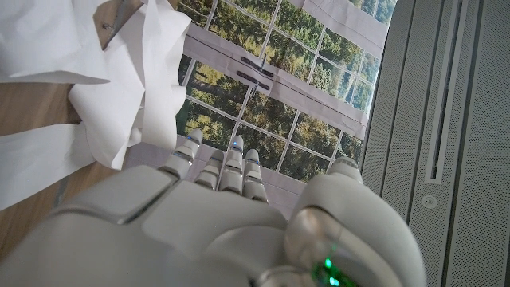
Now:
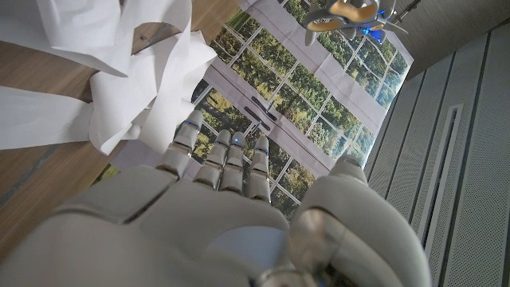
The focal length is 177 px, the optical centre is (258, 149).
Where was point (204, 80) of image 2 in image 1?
[185, 55]
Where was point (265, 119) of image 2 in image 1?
[262, 79]
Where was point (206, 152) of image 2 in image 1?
[212, 133]
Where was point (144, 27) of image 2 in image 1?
[101, 11]
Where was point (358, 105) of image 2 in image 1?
[357, 30]
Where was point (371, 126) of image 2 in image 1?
[374, 50]
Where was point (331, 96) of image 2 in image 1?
[326, 28]
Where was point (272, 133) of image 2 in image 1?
[272, 91]
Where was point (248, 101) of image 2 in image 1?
[238, 64]
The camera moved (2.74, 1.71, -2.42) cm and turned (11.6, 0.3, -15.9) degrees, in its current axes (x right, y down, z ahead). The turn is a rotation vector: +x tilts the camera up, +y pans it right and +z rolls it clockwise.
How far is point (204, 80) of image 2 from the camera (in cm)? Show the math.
In image 1: (185, 55)
Lens distortion: small, but non-square pixels can throw off triangulation
Estimated depth ≈ 64.8 cm
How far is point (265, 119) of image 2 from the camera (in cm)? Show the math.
In image 1: (262, 79)
Lens distortion: small
Corrected for the turn = (262, 79) rotated by (-11.6, -0.3, 15.9) degrees = (274, 121)
Parallax in x = 274 - 265 = 9 px, too small to triangulate
Estimated depth ≈ 69.3 cm
